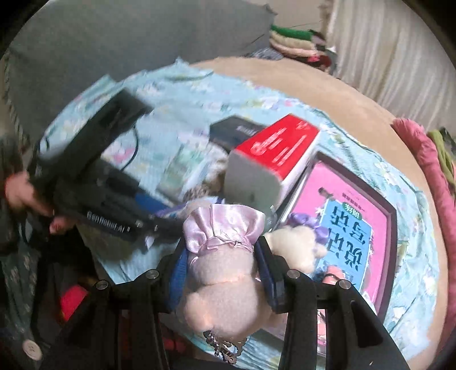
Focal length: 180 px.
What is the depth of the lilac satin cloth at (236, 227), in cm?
11.5
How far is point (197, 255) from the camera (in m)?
0.102
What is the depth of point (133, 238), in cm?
12.8
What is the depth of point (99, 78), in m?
0.429
